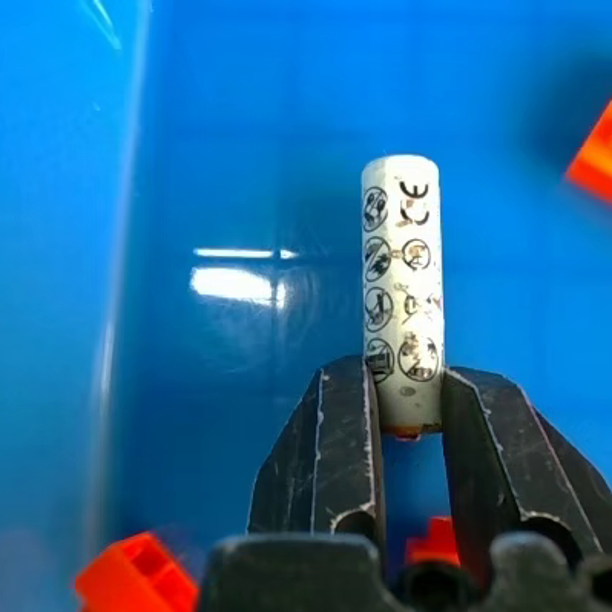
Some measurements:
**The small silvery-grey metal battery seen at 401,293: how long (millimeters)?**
52 mm

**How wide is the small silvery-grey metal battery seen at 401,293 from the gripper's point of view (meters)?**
0.014 m

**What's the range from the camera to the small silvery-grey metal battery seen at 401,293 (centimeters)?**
11.0 cm

